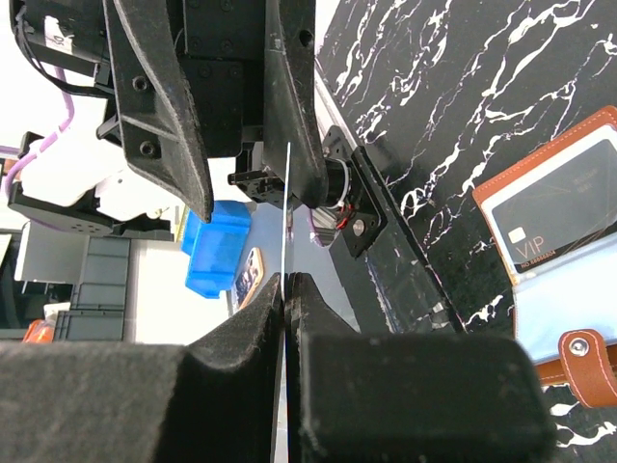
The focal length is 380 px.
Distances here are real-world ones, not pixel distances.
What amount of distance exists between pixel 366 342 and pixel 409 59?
1.453 ft

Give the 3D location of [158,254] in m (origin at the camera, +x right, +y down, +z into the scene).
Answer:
(-0.980, 0.124, 2.461)

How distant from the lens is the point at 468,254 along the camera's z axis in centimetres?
31.7

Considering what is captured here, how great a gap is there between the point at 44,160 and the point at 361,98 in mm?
370

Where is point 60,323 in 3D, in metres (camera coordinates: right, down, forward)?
(-1.459, 0.518, 2.199)

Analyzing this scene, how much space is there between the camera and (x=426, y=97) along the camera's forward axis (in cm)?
38.3

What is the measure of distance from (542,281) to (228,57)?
0.23 metres

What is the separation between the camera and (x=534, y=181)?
261mm

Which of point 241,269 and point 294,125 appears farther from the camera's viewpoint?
point 241,269

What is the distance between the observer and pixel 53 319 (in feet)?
7.52

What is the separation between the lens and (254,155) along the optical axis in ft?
1.34

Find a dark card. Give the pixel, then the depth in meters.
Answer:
(538, 241), 0.253 meters

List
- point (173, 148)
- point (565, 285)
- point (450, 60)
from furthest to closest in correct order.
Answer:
1. point (450, 60)
2. point (565, 285)
3. point (173, 148)

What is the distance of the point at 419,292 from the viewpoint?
0.36m

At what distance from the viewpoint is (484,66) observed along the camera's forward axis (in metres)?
0.32

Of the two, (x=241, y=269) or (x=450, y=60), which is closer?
(x=450, y=60)

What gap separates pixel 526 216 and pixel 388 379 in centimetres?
27.4

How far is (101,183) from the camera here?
17.29 inches

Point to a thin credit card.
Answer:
(286, 207)
